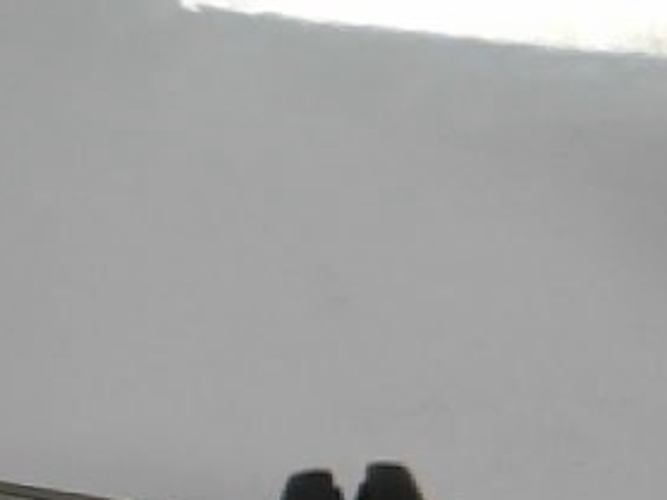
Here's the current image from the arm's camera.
<question>Distance of the point at (x=594, y=3) from the lens? [centimetres] Just the number.</question>
<answer>32.1</answer>
<question>camera to the point at (x=72, y=427) distance pls
[centimetres] Just the number.</question>
<answer>28.4</answer>
<question>Could you estimate how far the point at (x=108, y=80) is from the camera? [centimetres] Just the number.</question>
<answer>31.2</answer>
<question>What is the depth value of the point at (x=94, y=419)? [centimetres] Just the number.</question>
<answer>28.4</answer>
<question>Please give distance of the point at (x=37, y=290) from the point at (x=386, y=448). [centimetres] Just the number.</question>
<answer>9.5</answer>
<question>the depth at the point at (x=37, y=290)? [centimetres] Just the number.</question>
<answer>29.4</answer>
